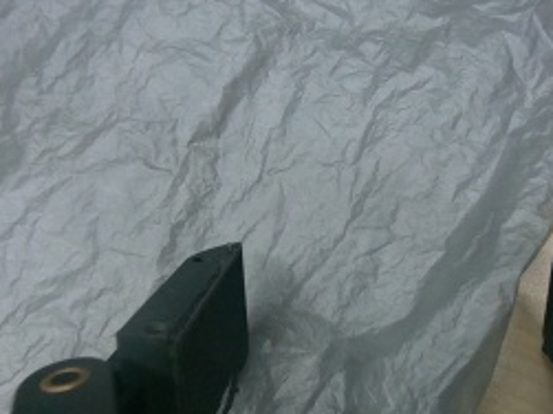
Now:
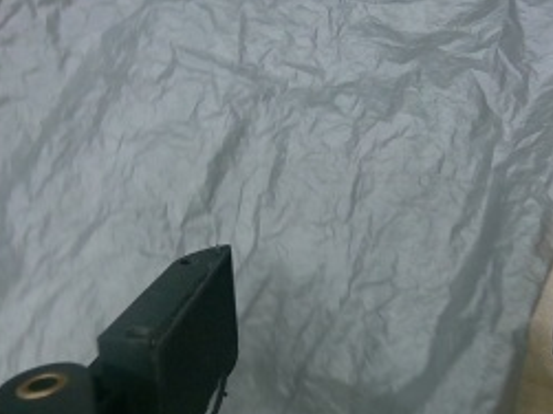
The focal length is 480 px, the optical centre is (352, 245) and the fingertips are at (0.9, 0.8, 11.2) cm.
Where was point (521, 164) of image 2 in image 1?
[537, 130]
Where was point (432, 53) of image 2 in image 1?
[466, 12]
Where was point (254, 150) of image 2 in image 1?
[272, 83]
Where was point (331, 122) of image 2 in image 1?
[353, 67]
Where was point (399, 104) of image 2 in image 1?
[424, 57]
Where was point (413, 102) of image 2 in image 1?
[438, 56]
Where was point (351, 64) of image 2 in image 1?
[382, 13]
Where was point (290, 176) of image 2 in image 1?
[304, 115]
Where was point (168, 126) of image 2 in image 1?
[189, 43]
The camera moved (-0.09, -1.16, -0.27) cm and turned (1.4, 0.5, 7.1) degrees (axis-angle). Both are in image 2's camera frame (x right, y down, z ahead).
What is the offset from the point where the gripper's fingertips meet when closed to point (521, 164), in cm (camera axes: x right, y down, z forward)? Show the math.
Match in image 1: (537, 130)
Lens distortion: small
With the camera's turn undone = (537, 130) rotated by (-1.4, -0.5, -7.1) degrees = (516, 121)
Parallax in y = 121 − 164 = -43 px
Pixels from centre = 121 − 245 = -124 px
Depth = (focal length × move down − pixels from centre × move ahead) ÷ parallax = (480 × (-1.16) − (-124) × (-0.27)) ÷ (-43) = (-556.8 − 33.48) ÷ (-43) = -590.28 ÷ (-43) = 13.7 cm
Right of the camera = (x − centre x) × depth ÷ focal length = (521 − 352) × 13.7 ÷ 480 = 4.8 cm
Down from the camera = (y − centre y) × depth ÷ focal length = (164 − 245) × 13.7 ÷ 480 = -2.3 cm
From the fingertips = (right, down, depth) − fingertips = (4.8, -2.3, 13.7) − (0.9, 0.8, 11.2) = (3.9, -3.1, 2.5) cm
Between the fingers? no
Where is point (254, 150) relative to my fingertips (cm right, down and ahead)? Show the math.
Match in image 1: (272, 83)
Lens distortion: small
With the camera's turn undone = (272, 83) rotated by (-1.4, -0.5, -7.1) degrees = (250, 107)
Parallax in y = 107 − 150 = -43 px
Pixels from centre = 107 − 245 = -138 px
Depth = (focal length × move down − pixels from centre × move ahead) ÷ parallax = (480 × (-1.16) − (-138) × (-0.27)) ÷ (-43) = (-556.8 − 37.26) ÷ (-43) = -594.06 ÷ (-43) = 13.8 cm
Right of the camera = (x − centre x) × depth ÷ focal length = (254 − 352) × 13.8 ÷ 480 = -2.8 cm
Down from the camera = (y − centre y) × depth ÷ focal length = (150 − 245) × 13.8 ÷ 480 = -2.7 cm
From the fingertips = (right, down, depth) − fingertips = (-2.8, -2.7, 13.8) − (0.9, 0.8, 11.2) = (-3.7, -3.5, 2.6) cm
Between the fingers? no
